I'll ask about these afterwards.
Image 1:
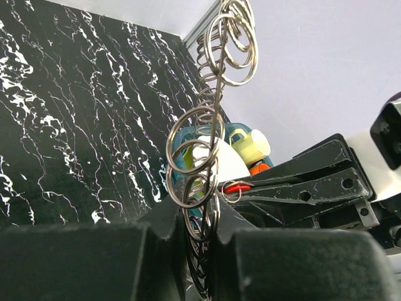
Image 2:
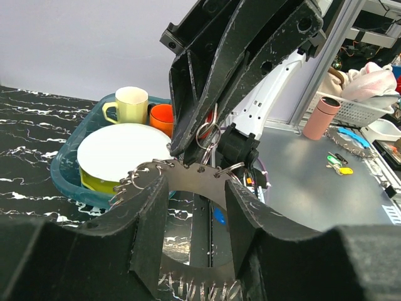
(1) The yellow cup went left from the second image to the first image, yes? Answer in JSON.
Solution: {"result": "no"}
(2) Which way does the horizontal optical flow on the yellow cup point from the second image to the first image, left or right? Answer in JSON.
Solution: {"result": "right"}
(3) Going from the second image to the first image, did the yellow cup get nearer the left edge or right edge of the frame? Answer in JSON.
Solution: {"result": "right edge"}
